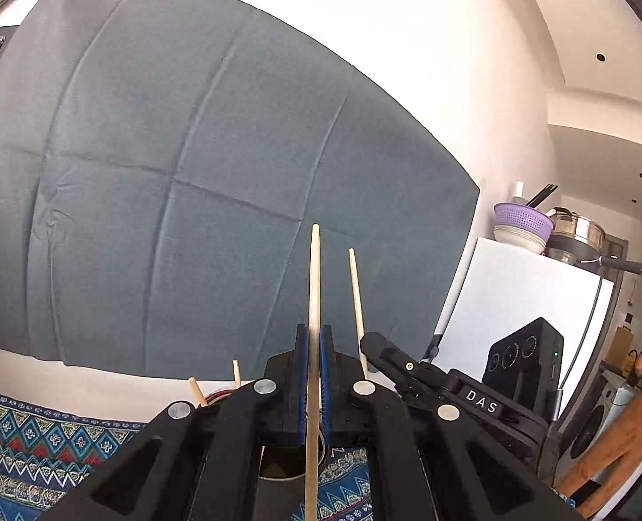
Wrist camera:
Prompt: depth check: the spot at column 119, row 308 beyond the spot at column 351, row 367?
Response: yes

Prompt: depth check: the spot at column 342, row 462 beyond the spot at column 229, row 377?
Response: no

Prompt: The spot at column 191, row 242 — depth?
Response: Maybe 34.3 cm.

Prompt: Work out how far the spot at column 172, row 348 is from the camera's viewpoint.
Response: 36.5 cm.

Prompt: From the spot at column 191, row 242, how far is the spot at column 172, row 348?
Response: Roughly 17.0 cm in a straight line.

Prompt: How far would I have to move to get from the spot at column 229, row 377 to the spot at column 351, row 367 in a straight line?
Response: 41.7 cm

